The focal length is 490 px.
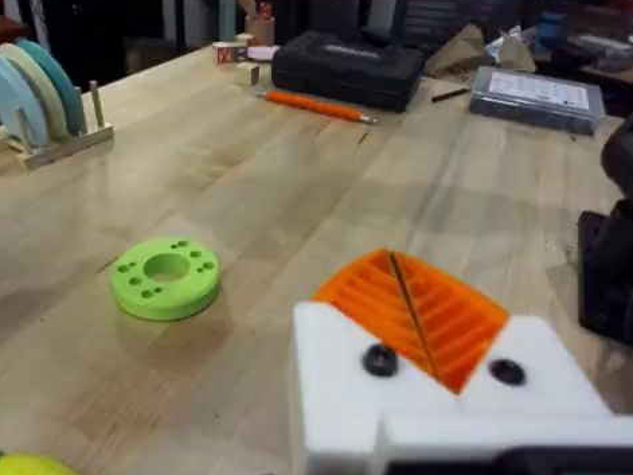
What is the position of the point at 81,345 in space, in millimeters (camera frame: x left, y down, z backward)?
(174, 79, -347)

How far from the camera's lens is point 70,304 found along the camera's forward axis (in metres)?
0.38

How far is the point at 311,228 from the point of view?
0.50 meters

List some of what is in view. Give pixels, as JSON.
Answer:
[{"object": "white holder", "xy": [438, 398]}]

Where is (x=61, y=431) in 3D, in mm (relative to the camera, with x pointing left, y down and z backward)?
(159, 121, -292)

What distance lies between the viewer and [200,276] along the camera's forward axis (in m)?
0.39

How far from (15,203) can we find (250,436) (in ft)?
1.17

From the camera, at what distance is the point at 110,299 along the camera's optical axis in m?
0.39

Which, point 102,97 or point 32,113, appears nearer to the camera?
point 32,113

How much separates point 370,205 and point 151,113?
0.36 metres

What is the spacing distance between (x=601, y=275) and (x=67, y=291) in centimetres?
47.3

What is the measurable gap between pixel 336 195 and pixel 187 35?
2389 millimetres

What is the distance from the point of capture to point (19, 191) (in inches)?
19.63

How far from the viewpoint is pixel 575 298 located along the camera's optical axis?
1.515 ft

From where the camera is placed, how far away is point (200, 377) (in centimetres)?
33.9

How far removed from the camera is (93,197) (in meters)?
0.50

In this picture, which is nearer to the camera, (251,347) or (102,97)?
(251,347)

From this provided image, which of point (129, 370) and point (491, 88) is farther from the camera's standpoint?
point (491, 88)
